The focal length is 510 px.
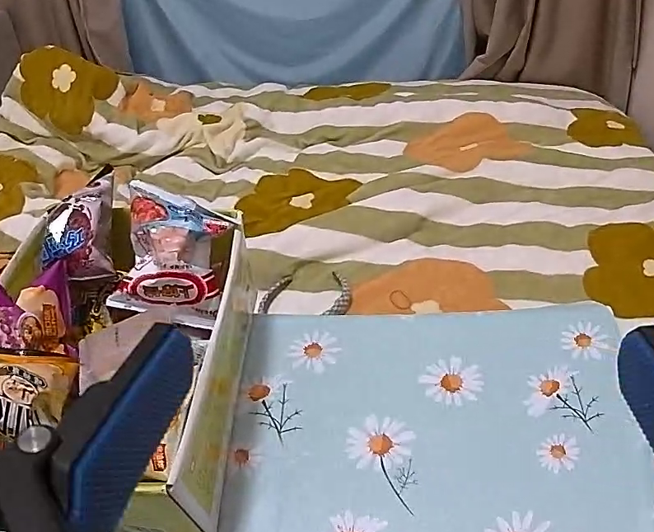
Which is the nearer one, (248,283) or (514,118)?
(248,283)

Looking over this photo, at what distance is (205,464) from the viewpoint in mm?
371

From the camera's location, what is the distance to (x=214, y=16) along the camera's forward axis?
5.088ft

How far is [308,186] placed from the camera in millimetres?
1060

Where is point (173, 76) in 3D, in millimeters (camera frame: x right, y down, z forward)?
(-579, -664, 1696)

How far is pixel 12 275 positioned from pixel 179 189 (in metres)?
0.668

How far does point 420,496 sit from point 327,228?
0.594 m

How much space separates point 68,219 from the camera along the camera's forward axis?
46.2 cm

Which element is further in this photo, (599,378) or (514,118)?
(514,118)

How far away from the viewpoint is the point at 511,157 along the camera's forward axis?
105.3 cm

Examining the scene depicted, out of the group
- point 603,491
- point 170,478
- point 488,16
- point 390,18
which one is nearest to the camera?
point 170,478

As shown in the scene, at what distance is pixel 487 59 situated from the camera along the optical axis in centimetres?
135.0

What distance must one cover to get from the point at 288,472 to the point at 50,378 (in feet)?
0.715

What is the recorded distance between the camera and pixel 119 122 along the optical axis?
1.196 m

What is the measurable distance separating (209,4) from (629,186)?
1410 mm

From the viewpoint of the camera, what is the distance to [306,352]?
1.746 feet

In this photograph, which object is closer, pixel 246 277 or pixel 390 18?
pixel 246 277

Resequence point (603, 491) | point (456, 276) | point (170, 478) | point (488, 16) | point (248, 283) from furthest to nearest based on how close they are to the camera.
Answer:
point (488, 16) → point (456, 276) → point (248, 283) → point (603, 491) → point (170, 478)

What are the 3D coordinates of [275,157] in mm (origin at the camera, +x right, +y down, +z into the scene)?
(-123, -250, 1168)

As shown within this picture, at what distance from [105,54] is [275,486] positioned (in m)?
1.517

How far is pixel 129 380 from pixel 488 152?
109.5 centimetres

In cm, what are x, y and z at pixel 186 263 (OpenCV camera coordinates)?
(-12.8, 0.0, 45.1)

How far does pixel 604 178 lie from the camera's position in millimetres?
958
